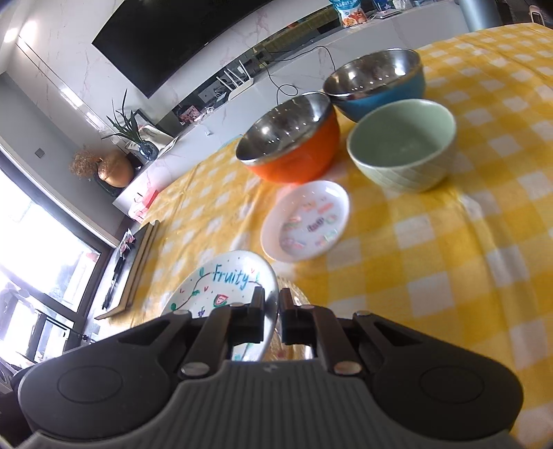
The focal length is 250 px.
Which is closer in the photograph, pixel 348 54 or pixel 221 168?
pixel 221 168

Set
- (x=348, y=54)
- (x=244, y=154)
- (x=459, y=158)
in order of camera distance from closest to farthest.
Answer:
(x=459, y=158), (x=244, y=154), (x=348, y=54)

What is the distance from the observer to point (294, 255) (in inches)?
9.74

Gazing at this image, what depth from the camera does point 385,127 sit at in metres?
0.221

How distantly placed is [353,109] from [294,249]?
16.3 centimetres

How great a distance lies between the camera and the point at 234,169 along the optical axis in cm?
46.8

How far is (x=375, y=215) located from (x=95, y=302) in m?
2.508

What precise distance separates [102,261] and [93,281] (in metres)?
0.238

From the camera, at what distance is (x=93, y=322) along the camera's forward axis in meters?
1.760

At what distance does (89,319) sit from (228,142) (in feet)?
6.345

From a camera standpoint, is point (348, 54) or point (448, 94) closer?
point (448, 94)

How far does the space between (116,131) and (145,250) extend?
1894 mm

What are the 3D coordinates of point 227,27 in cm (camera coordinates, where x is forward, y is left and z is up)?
(120.4, 27.7, 126.6)

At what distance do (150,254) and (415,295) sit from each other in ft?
1.548

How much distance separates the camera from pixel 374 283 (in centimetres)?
18.5

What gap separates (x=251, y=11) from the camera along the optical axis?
112.0 cm

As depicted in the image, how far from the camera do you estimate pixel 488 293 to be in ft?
0.401

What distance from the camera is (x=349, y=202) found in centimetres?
24.9

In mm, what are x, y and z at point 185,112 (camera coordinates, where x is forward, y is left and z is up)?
(1794, 683, 946)

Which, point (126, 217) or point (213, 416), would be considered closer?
point (213, 416)

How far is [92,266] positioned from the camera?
88.18 inches

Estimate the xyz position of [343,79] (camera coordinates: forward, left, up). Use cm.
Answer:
(28.8, -9.3, 20.0)

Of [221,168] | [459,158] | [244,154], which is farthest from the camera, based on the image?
[221,168]
